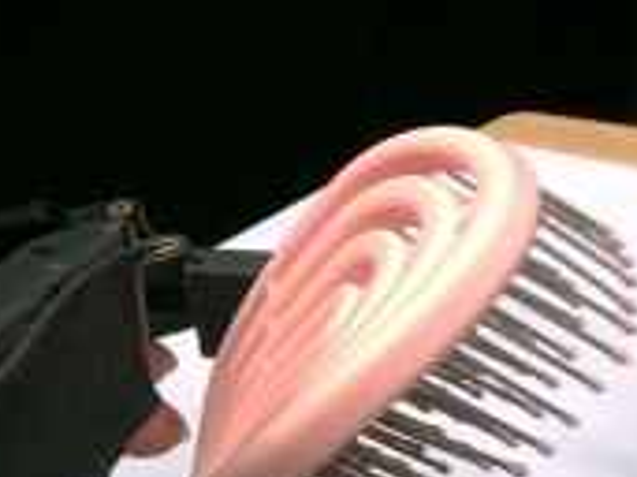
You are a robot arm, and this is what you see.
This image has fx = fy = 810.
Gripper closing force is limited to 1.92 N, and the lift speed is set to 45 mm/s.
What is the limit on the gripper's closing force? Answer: 1.92 N
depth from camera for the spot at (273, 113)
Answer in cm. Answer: 138.9 cm.
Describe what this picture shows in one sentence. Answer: A dark gripper is at the left beside a pink hairbrush with looped openings in its back and dark, round-tipped bristles, with a white surface below and a black background behind.
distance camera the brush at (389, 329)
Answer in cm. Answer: 8.8 cm.
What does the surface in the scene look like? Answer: White and paper-like, with a wooden-looking edge
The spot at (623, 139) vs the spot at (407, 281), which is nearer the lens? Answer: The spot at (407, 281).
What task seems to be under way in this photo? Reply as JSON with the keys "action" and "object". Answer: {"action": "gripping or handling", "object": "pink hairbrush"}
